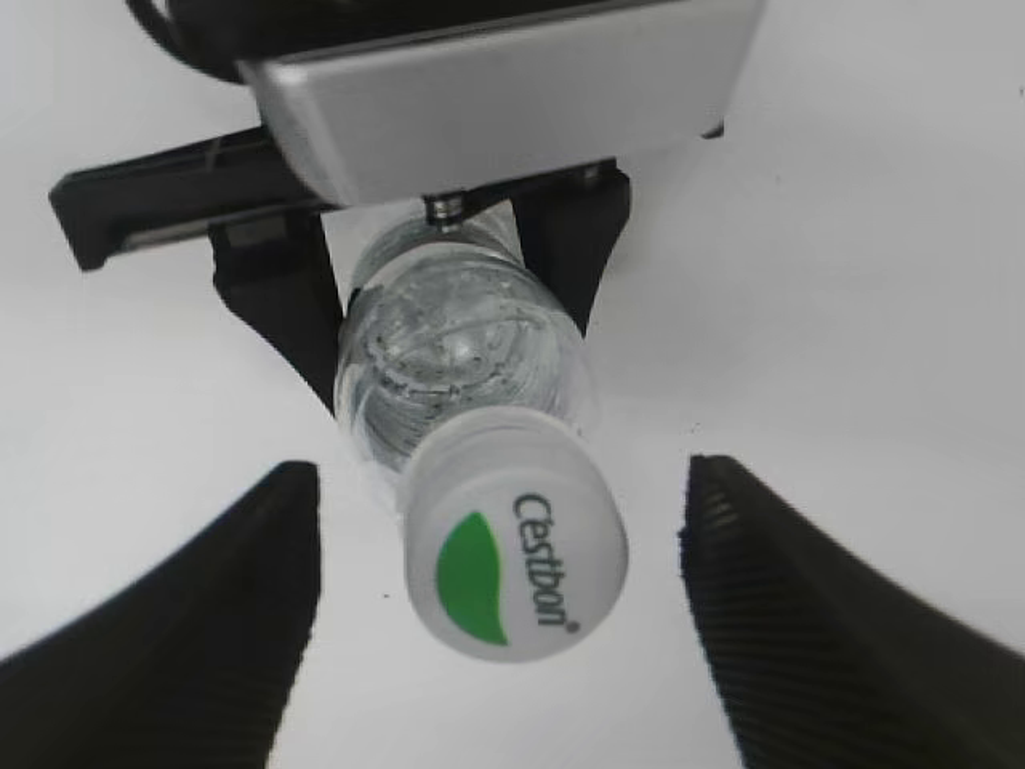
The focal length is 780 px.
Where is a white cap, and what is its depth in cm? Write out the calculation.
Position in the image: (506, 505)
Opposite edges: (498, 408), (528, 659)
Size in the image = √((528 − 498)² + (659 − 408)²) = 253 px
Real size ≈ 3.6 cm
Distance = focal length × real size / size in the image = 780 × 3.6 / 253 = 11.1 cm
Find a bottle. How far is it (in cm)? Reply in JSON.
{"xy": [465, 396], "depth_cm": 14.7}
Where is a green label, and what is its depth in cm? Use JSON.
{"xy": [471, 559], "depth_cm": 10.5}
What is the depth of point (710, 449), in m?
0.307
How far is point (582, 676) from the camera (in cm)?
32.4
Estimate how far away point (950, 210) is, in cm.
29.5
